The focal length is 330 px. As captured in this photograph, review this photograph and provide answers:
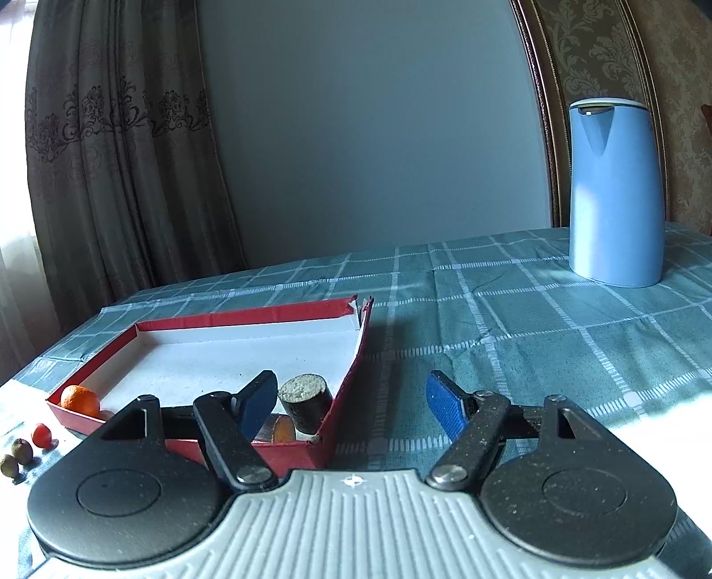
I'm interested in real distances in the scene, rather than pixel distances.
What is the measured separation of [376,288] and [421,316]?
112mm

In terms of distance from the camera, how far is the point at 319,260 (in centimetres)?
63.2

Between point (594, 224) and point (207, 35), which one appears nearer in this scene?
point (594, 224)

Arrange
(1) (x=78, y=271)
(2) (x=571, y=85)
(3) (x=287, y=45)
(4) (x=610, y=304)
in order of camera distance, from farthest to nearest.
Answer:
(3) (x=287, y=45)
(1) (x=78, y=271)
(2) (x=571, y=85)
(4) (x=610, y=304)

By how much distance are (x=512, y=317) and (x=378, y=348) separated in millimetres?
135

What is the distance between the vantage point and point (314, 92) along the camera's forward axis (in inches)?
40.36

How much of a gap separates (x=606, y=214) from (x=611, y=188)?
0.032 m

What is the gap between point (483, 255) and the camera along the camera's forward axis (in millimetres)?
488

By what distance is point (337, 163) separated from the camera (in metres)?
1.105

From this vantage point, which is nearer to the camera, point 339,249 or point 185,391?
point 185,391

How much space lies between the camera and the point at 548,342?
244 millimetres

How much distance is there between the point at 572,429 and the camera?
6.8cm

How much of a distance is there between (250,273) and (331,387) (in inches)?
17.30

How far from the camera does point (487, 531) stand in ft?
0.131

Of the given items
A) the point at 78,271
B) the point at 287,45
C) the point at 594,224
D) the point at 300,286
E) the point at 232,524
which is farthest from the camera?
the point at 287,45

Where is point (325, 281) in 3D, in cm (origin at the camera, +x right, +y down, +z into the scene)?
(-4.0, -2.3, 50.4)

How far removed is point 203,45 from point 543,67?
135.8cm

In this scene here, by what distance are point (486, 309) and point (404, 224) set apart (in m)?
0.825

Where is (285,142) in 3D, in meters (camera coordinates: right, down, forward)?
(-0.249, -0.576, 1.141)

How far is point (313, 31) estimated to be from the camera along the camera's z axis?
92.5 cm

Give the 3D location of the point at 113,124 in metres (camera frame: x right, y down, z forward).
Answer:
(-0.786, -0.567, 0.779)

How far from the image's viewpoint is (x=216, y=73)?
110.7 centimetres
